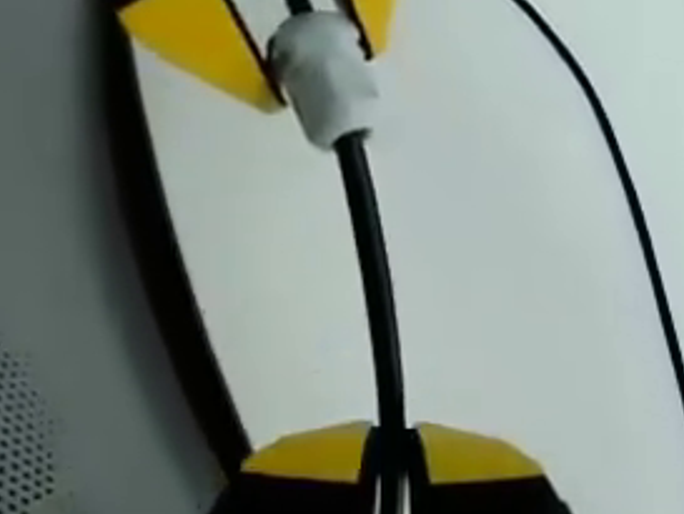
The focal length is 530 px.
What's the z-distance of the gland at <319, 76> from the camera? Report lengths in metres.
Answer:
I'd estimate 0.103 metres.
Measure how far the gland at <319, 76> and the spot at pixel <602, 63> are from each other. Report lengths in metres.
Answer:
0.356 metres or so.
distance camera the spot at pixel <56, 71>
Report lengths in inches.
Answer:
Its depth is about 8.9 inches.
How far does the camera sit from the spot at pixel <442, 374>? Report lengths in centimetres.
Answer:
I'd say 24.8 centimetres.
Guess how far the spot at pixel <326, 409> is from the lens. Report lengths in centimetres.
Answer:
It's about 22.7 centimetres away.
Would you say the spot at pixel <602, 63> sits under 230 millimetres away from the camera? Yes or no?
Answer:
no
